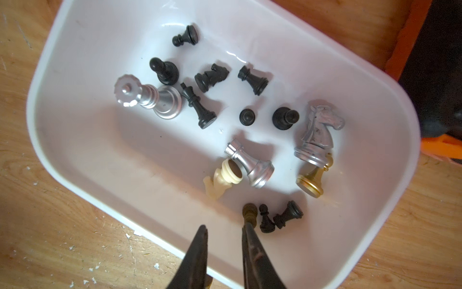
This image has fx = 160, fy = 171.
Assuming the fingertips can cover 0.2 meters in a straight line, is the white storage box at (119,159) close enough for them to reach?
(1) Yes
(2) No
(1) Yes

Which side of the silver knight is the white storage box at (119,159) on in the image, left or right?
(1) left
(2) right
(1) left

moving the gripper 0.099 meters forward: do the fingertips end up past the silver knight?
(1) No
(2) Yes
(2) Yes

